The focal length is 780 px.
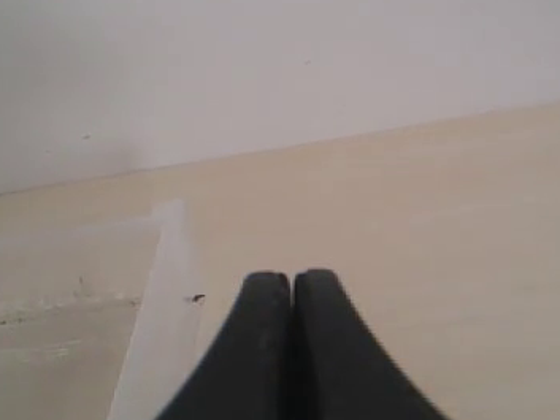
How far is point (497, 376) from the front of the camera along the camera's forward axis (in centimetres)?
40.7

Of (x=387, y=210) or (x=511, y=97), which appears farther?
(x=511, y=97)

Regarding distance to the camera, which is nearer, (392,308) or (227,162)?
(392,308)

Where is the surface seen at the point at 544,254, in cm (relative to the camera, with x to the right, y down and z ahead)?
(16.4, 2.7, 49.2)

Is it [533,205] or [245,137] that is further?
[245,137]

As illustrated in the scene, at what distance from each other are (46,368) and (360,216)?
23.1 centimetres

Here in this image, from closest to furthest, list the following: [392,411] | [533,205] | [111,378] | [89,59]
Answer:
[392,411]
[111,378]
[533,205]
[89,59]

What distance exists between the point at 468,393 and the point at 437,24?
34.4 cm

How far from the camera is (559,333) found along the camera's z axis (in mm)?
428

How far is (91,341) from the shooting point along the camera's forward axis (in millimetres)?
492

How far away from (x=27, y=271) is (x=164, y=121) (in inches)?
8.77

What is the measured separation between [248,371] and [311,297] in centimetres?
2.1

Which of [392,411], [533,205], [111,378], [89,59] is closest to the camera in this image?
[392,411]

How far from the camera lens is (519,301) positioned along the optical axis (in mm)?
455

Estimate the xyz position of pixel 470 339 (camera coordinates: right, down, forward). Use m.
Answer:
(0.102, 0.069, 0.433)

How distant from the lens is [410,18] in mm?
635

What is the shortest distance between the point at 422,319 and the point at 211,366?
14.82 inches

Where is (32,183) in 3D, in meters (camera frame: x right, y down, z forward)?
(-0.221, -0.025, 0.704)

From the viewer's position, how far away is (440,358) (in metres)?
0.423

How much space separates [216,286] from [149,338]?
0.139 meters

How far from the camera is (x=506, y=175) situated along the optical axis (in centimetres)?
58.8

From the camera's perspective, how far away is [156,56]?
0.644 metres

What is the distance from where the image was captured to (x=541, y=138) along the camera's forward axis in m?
0.633
